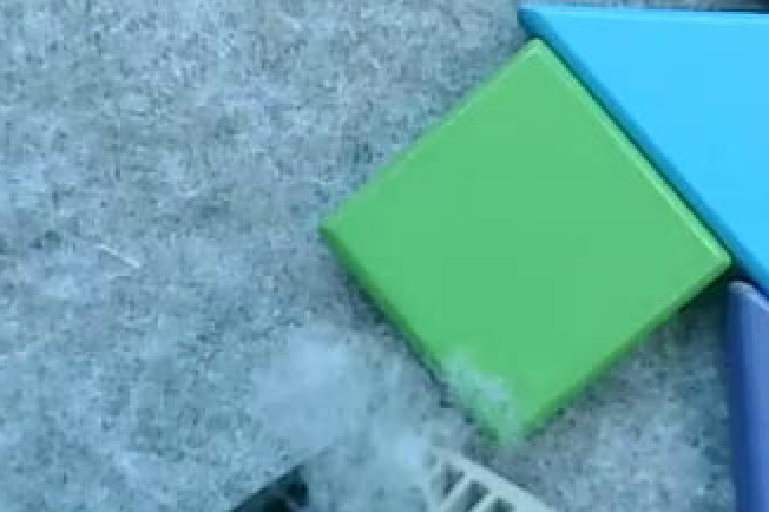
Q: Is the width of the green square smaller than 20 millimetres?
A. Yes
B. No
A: B.
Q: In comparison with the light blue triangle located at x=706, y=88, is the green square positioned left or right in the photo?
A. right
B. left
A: B.
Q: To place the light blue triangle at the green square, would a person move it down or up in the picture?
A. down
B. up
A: A.
